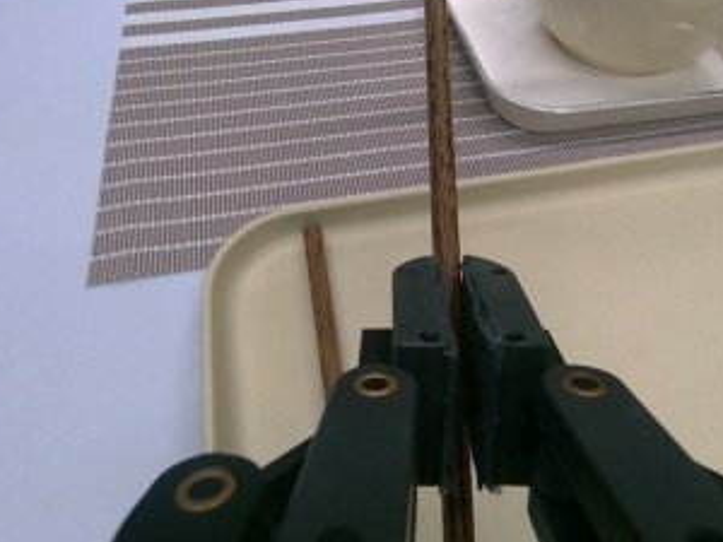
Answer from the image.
Input: Of the two, pixel column 509, row 92 and pixel column 565, row 169, which one is farther back?
Output: pixel column 509, row 92
Input: Out of pixel column 254, row 256 and pixel column 155, row 124, which one is the farther away?
Output: pixel column 155, row 124
Input: How much distance separates the camera from pixel column 357, row 128 in millimeters? Digits only.
Output: 244
Input: How far from the camera would you say pixel column 131, row 478 is in millimeters? Digits only.
Output: 157
Input: the depth at pixel column 497, row 434 in millimeters? Digits only.
Output: 77
